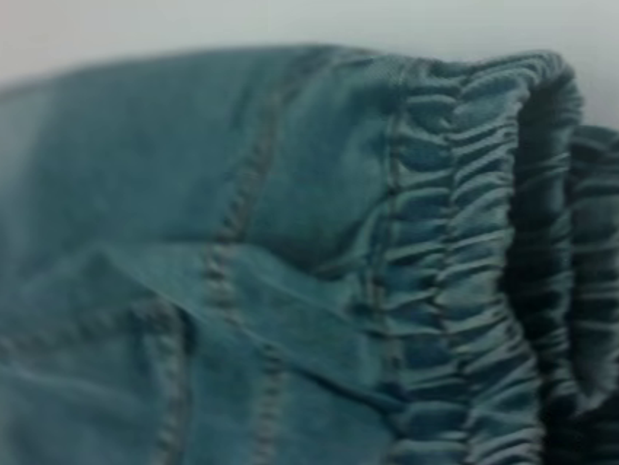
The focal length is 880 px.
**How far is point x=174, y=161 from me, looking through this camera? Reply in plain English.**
From the lens, point x=174, y=161 is about 338 mm away.

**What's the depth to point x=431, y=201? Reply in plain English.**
From where the picture was taken, point x=431, y=201 is about 232 mm away.

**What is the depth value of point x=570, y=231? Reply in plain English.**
The distance between the camera and point x=570, y=231 comes out to 234 mm.

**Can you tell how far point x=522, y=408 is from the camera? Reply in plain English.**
From where the picture was taken, point x=522, y=408 is about 207 mm away.

